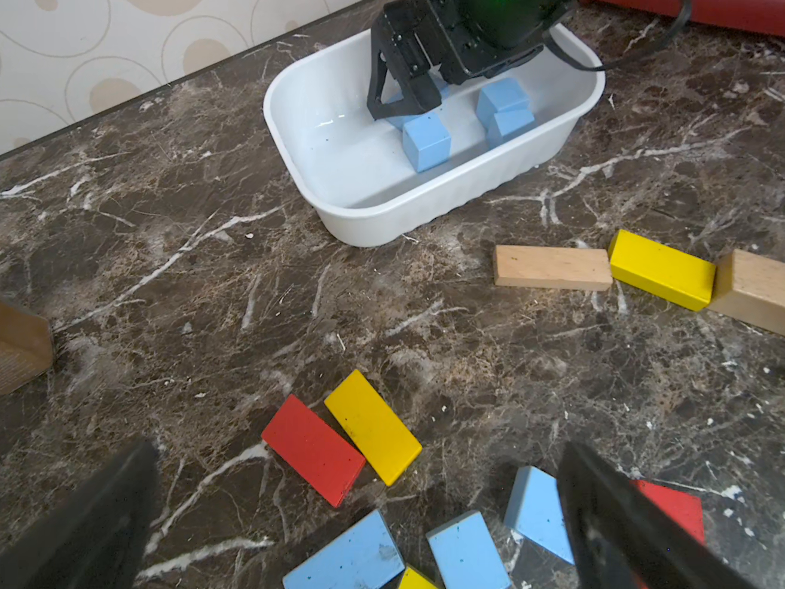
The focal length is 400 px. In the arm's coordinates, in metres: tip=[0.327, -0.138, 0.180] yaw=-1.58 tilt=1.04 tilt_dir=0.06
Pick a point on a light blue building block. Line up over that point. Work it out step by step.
Light blue building block: at (356, 563)
Where the gripper would land: (393, 490)
Error right in the picture ~ -0.021 m
Error up in the picture ~ -0.032 m
Picture right, in the arm's axes = (cos(yaw), sin(yaw)) = (cos(-1.58), sin(-1.58)) = (-0.009, -1.000)
Picture up, in the arm's axes = (-sin(yaw), cos(yaw)) = (1.000, -0.009)
Move = error right * picture right + error up * picture up = -0.021 * (-0.009, -1.000) + (-0.032) * (1.000, -0.009) = (-0.032, 0.021) m
Target = tip + move = (0.327, -0.138) + (-0.032, 0.021) = (0.295, -0.117) m
Distance to move = sqrt((-0.032)**2 + 0.021**2) = 0.038 m
Lined up before the move (within 0.02 m)? 0.038 >= 0.02, so no
